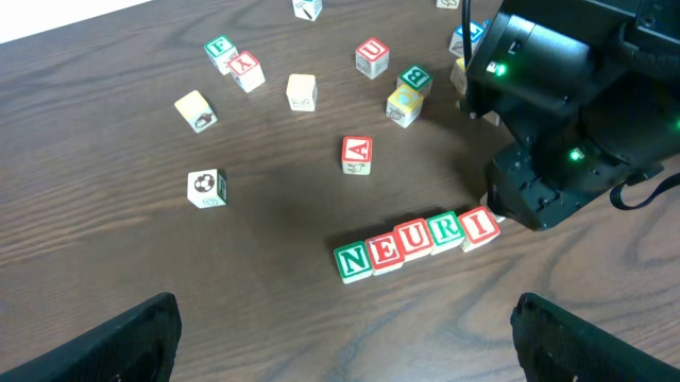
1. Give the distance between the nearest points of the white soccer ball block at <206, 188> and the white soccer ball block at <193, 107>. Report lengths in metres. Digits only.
0.069
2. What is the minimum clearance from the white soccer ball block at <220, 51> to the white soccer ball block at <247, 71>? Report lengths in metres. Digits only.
0.010
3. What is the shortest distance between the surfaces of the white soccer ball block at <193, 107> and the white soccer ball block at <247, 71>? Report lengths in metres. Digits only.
0.045
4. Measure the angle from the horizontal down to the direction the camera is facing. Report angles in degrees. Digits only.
67
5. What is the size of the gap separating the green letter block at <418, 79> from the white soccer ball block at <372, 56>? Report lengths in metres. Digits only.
0.033
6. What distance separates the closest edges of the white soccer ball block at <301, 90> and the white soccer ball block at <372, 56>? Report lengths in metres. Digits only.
0.060
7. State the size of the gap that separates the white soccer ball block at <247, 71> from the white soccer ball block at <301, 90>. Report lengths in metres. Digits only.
0.045
